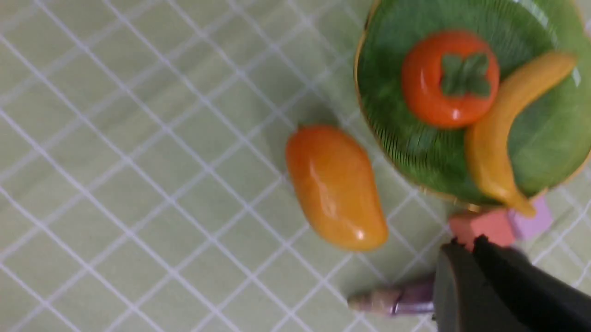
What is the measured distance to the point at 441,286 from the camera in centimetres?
10.0

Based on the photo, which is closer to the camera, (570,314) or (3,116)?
(570,314)

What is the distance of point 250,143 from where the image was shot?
0.358 m

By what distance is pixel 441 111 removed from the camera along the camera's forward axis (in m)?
0.316

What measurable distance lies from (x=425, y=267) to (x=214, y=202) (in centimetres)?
20.2

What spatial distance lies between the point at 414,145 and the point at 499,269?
29.7 cm

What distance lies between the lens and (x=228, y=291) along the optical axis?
1.140 feet

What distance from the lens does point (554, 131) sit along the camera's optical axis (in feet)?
1.346

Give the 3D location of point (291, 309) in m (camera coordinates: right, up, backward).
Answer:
(-0.012, -0.116, -0.360)

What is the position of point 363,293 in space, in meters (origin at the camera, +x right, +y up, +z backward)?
(0.052, -0.107, -0.372)

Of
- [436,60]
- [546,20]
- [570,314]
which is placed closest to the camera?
[570,314]

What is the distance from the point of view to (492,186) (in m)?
0.350

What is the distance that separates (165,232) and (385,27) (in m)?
0.256

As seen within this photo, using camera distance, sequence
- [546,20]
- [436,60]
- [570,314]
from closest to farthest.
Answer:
[570,314] < [436,60] < [546,20]

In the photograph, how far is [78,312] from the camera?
1.053 feet

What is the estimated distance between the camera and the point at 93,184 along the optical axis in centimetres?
32.7

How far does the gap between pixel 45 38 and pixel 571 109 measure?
470 mm

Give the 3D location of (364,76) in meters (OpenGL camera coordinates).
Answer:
(0.052, 0.085, -0.368)

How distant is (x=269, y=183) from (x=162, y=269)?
0.111m

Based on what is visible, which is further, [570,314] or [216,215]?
[216,215]

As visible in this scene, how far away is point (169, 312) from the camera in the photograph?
1.104ft

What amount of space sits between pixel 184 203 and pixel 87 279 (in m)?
0.091

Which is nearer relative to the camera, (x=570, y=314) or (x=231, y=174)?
(x=570, y=314)
